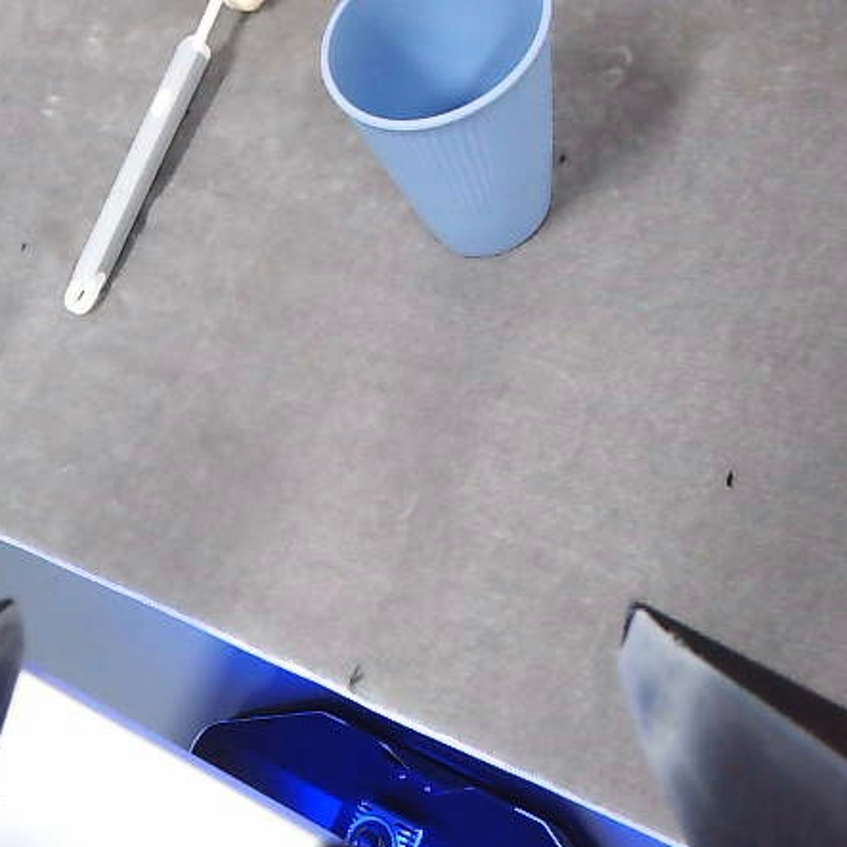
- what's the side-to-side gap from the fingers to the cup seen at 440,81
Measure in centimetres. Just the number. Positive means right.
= 4.9
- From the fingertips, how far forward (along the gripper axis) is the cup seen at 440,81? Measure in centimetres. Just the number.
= 28.7
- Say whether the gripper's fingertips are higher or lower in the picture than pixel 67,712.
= higher
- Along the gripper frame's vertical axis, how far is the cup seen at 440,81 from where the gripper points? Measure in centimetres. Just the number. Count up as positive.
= 8.8
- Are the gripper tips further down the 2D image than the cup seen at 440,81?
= yes
